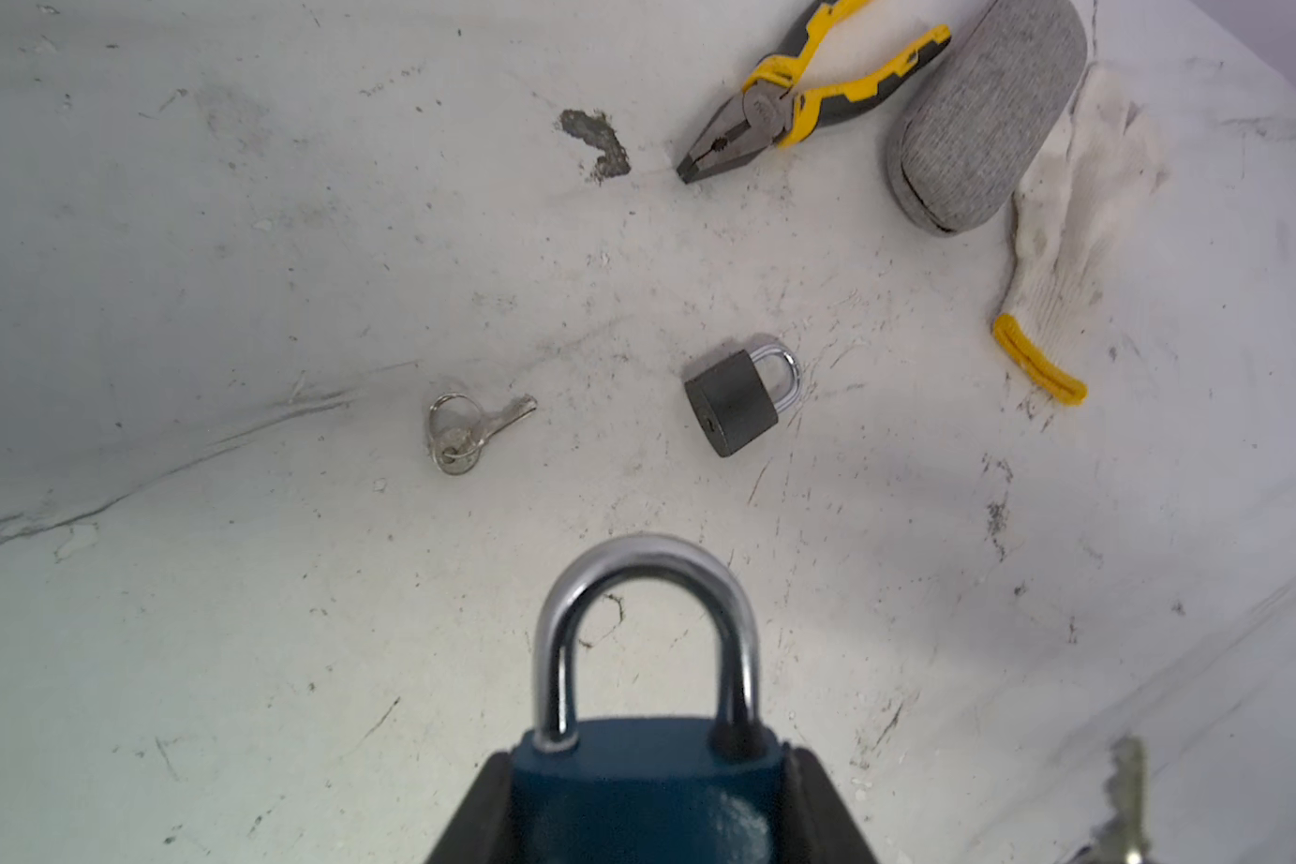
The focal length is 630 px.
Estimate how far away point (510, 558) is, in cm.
21.8
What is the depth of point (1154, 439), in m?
0.380
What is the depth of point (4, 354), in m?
0.170
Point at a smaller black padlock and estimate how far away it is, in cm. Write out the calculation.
Pixel: (728, 395)
Endpoints: (725, 357), (768, 427)
Size in the image = sqrt((768 - 725)**2 + (427 - 357)**2) = 82 px
True size ~ 3.1 cm
Depth = focal length * true size / size in the image = 630 * 3.1 / 82 = 23.8 cm
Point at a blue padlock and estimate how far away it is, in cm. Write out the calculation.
Pixel: (647, 801)
Endpoints: (513, 768), (782, 768)
Size in the image = 782 - 513 = 269 px
True size ~ 3.5 cm
Depth = focal length * true size / size in the image = 630 * 3.5 / 269 = 8.2 cm
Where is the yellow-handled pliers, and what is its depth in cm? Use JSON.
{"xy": [766, 114], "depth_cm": 26.5}
